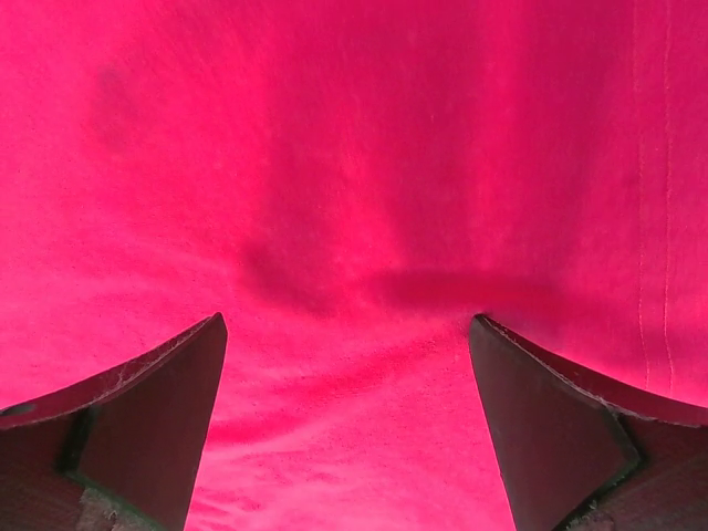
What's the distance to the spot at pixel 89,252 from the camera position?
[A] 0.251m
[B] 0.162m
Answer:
[B]
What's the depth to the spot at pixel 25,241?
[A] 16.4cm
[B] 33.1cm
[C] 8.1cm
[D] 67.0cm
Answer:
[A]
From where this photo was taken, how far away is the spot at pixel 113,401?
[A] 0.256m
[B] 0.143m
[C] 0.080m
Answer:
[C]
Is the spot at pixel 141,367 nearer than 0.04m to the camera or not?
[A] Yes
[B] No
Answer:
[B]
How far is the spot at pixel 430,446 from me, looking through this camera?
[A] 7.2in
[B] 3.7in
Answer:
[A]
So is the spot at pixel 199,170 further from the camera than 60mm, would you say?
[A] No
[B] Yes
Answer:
[B]
